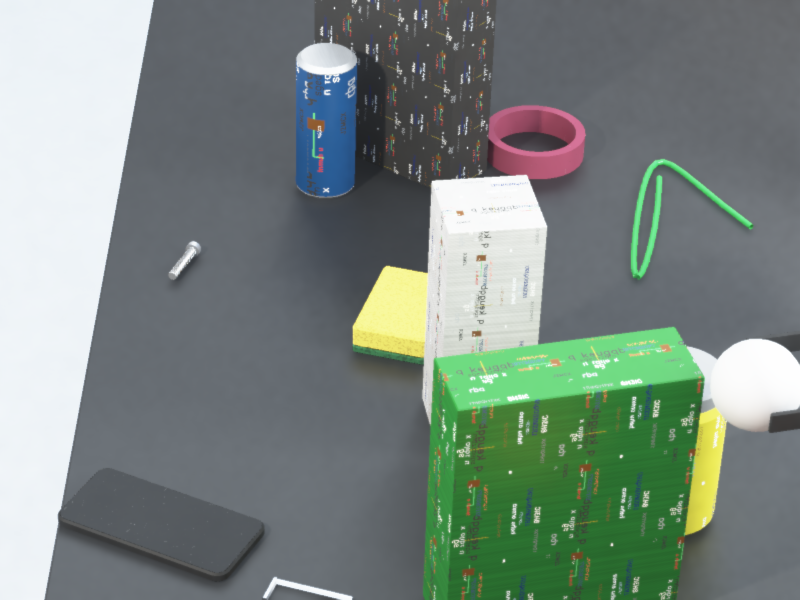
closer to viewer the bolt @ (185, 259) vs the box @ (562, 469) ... The box.
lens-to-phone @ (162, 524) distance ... 1.70 m.
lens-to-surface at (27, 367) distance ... 3.14 m.
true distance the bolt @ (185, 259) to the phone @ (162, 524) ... 0.35 m.
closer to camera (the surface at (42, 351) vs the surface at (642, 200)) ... The surface at (642, 200).
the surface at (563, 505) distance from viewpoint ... 1.57 m.
